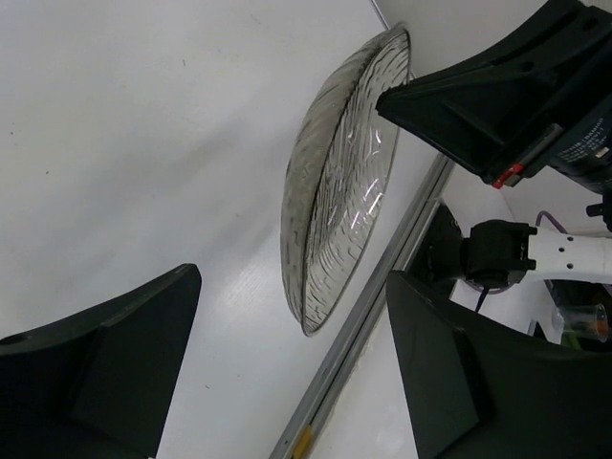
Identify the one closer to the camera: the spot at <408, 420> or the spot at <283, 319>.
Answer:
the spot at <283, 319>
which is nearer, the spot at <304, 424> or the spot at <524, 372>
Answer:
the spot at <524, 372>
From the camera's point of view, is the spot at <109, 439> or the spot at <260, 409> farther away?
Answer:
the spot at <260, 409>
